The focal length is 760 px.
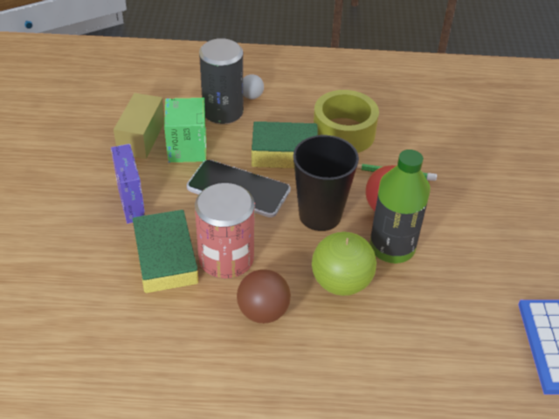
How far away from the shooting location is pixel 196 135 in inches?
43.83

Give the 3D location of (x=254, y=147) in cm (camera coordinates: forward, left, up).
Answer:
(112.0, 3.7, 9.2)

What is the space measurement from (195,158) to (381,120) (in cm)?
31.1

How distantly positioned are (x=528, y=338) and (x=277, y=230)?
1.175 ft

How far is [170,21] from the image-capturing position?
9.665 feet

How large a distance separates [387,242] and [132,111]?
44.0 cm

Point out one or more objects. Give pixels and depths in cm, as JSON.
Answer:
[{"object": "ball", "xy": [263, 296], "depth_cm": 90.6}, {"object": "bottle", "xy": [400, 209], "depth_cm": 95.0}]

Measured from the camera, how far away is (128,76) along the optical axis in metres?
1.293

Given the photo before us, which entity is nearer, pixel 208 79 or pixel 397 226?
pixel 397 226

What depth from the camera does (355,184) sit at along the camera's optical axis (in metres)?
1.127

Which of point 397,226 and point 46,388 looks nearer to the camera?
point 46,388

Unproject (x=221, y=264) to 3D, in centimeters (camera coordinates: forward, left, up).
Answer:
(97.3, 7.4, -7.1)

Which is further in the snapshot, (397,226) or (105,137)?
(105,137)

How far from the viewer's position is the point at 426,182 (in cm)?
95.5

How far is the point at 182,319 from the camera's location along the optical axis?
0.953 metres

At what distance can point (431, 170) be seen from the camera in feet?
3.782

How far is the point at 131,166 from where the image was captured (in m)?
1.024

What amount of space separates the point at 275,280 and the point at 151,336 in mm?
168
